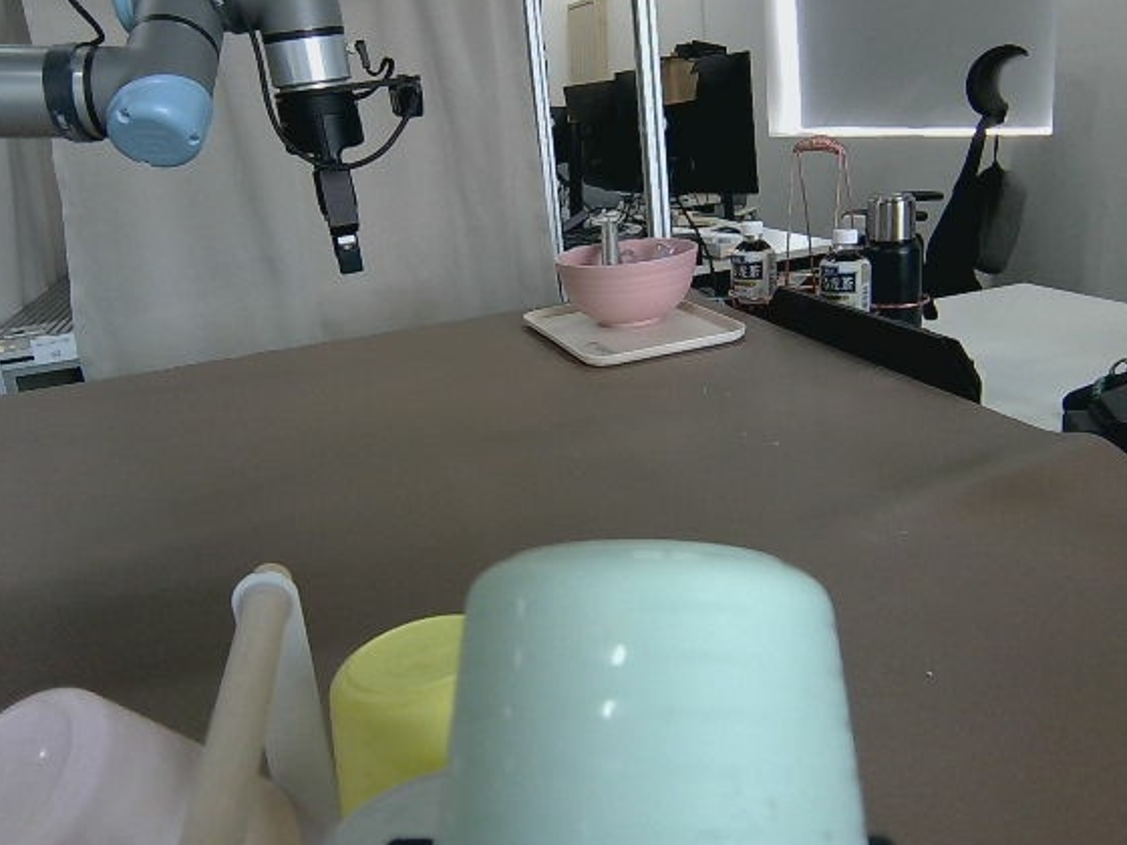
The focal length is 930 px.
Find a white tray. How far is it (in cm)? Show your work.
Location: (695, 326)
Edges: (546, 336), (744, 329)
Span in the image = √((744 − 546)² + (336 − 329)²) = 198 px
True span ≈ 25.3 cm
Distance from the camera = focal length × true span ÷ span in the image = 930 × 25.3 ÷ 198 = 118.8 cm
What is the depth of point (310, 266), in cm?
192.7
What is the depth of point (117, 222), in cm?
182.8
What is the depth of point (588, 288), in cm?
122.6
